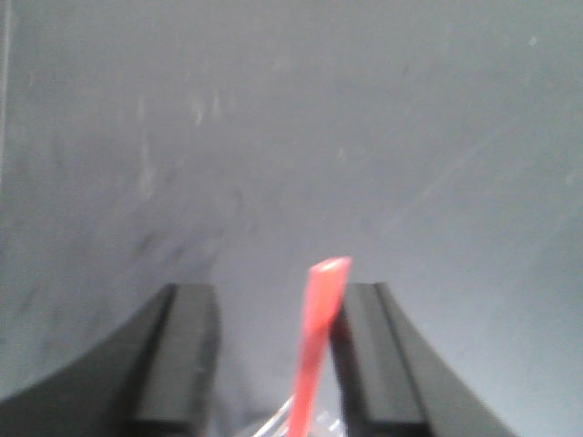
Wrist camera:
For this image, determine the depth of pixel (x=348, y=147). Around 0.255 m.
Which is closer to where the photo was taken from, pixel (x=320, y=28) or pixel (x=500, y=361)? Pixel (x=500, y=361).
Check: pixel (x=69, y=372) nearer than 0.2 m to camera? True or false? True.
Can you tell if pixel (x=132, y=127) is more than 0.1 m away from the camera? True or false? True.
